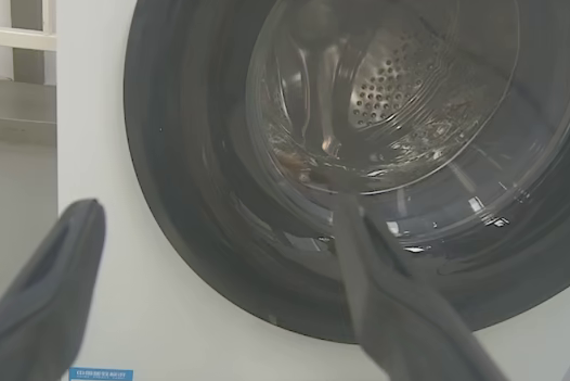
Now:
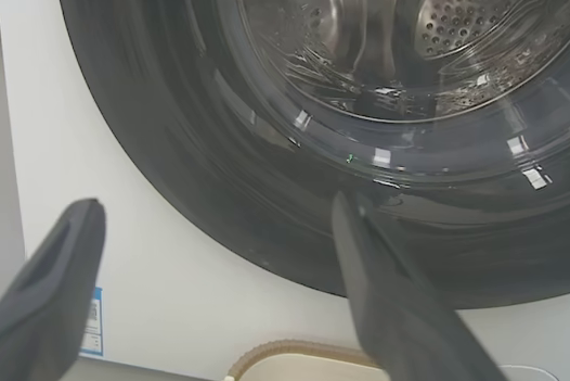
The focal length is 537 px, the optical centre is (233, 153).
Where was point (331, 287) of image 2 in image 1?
[339, 333]
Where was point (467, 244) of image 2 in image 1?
[445, 286]
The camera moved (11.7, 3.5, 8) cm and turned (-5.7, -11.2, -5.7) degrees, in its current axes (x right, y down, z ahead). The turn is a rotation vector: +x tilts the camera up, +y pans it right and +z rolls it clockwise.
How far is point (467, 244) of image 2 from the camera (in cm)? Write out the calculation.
In image 1: (445, 286)
Lens distortion: small
Corrected for the turn = (445, 286) rotated by (5.7, 11.2, 5.7) degrees = (558, 268)
Shift in x = 558 - 467 = 91 px
Pixels from centre = 558 - 233 = 325 px
Depth = (focal length * move right - pixels from centre * move ahead) / shift = (537 * 11.7 - 325 * 8) / 91 = (6282.9 - 2600) / 91 = 3682.9 / 91 = 40.5 cm
